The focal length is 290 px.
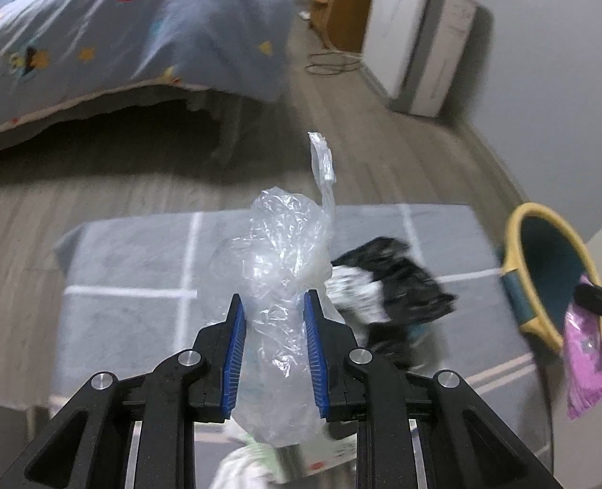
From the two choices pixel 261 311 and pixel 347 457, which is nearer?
pixel 261 311

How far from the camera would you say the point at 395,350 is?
0.204 metres

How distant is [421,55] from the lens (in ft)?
2.528

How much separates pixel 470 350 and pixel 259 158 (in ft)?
2.066

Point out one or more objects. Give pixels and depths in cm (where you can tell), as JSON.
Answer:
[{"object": "crumpled clear plastic bag", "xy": [283, 258]}, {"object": "white appliance", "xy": [419, 30], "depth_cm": 69.3}, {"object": "bin", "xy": [519, 220], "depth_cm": 32.9}, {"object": "wrapper", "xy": [587, 358]}, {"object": "grey rug", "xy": [133, 258], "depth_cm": 26.5}, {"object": "blue patterned quilt", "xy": [86, 35], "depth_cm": 37.4}]

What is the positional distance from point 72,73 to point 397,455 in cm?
78.2

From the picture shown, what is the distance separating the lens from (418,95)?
2.988 feet

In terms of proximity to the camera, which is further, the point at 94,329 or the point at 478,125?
the point at 478,125

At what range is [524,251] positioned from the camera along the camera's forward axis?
42.0cm

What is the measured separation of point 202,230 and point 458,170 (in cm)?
83.2

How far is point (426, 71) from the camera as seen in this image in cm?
82.3

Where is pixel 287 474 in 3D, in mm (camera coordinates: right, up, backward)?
(-5, -160, -157)

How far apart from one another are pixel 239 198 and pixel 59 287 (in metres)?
0.445

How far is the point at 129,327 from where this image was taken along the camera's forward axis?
0.748ft

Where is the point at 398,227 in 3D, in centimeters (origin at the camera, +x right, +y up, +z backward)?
(11.6, 1.9, -33.4)

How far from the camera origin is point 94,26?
36.8 cm

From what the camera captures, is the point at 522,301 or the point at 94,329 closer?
the point at 94,329

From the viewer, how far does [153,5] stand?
0.380m
